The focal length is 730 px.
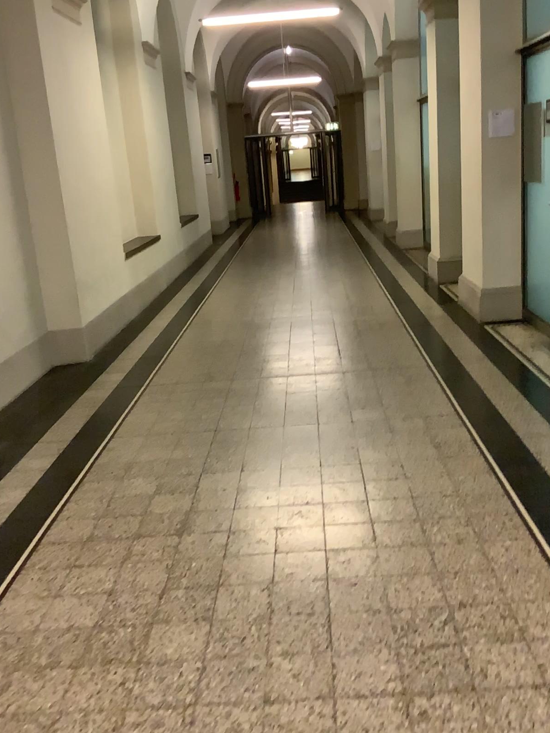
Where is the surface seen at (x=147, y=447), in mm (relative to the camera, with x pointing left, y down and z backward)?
(708, 450, -4122)

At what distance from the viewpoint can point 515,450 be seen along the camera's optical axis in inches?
144

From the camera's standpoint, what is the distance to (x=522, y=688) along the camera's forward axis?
2100 mm

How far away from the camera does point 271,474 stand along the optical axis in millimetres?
3650

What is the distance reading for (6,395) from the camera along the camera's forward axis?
4692mm

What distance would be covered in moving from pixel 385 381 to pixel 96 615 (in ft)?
8.97

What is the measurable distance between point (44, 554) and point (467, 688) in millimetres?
1780

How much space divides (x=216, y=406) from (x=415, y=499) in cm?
179

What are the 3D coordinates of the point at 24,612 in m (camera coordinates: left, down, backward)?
(0.90, 0.88, -2.69)

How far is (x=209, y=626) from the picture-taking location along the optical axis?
8.24ft

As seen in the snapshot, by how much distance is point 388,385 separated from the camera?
480cm

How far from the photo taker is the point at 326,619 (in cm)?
249

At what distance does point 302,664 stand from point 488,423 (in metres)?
2.15

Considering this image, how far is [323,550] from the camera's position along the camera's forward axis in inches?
115

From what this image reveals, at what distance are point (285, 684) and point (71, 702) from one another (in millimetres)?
630

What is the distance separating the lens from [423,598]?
2543 mm

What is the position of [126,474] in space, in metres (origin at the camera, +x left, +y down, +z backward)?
(0.75, 0.55, -3.78)
